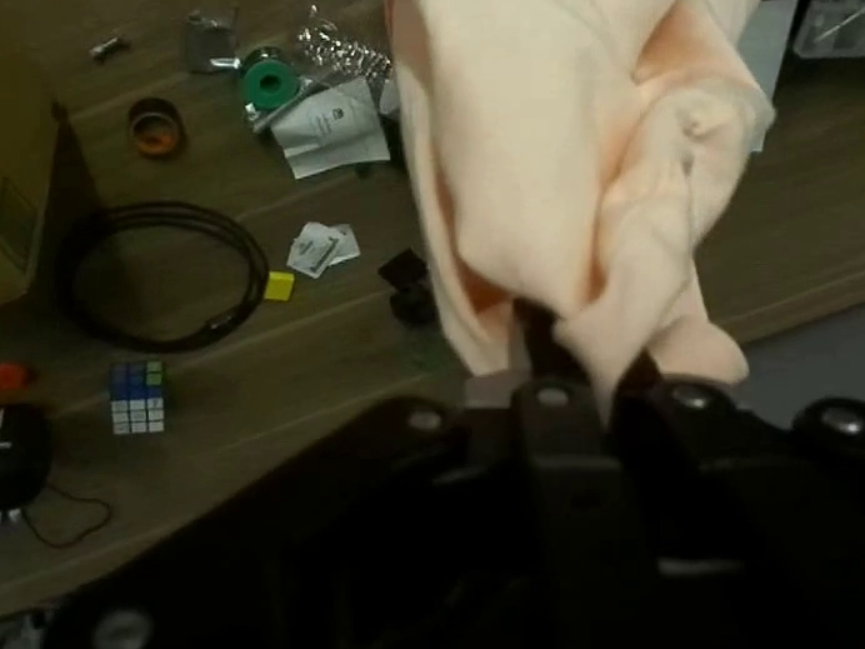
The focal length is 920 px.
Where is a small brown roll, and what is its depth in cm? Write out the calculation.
Position in the image: (155, 140)
Opposite edges: (147, 96), (165, 159)
Size in the image = √((165 - 147)² + (159 - 96)²) = 66 px
True size ≈ 6.3 cm
Depth = focal length · true size / size in the image = 920 · 6.3 / 66 = 87.8 cm
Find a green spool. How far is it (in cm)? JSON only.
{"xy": [269, 83], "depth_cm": 85.7}
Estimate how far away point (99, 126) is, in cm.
86.9
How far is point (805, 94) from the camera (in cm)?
101.0
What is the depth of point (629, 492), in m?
0.100
